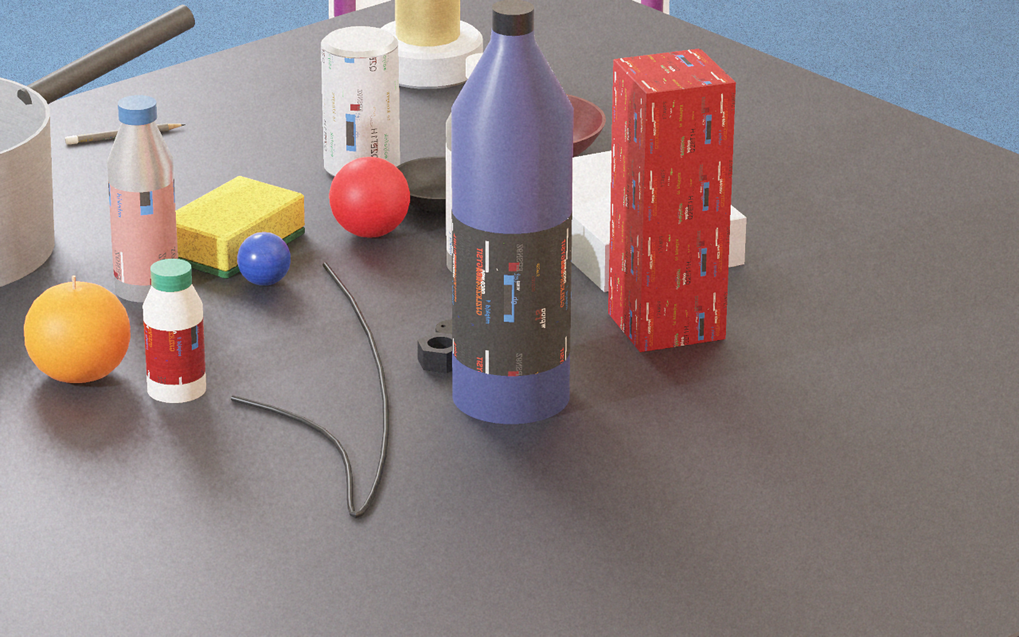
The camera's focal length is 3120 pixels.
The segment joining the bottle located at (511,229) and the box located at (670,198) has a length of 17 cm.
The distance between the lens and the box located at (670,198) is 236 cm.
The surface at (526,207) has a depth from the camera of 223 cm.
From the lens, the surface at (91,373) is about 233 cm away.
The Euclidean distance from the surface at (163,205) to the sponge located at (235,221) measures 9 cm.
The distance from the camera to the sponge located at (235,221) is 253 cm.
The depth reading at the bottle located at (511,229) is 223 cm.
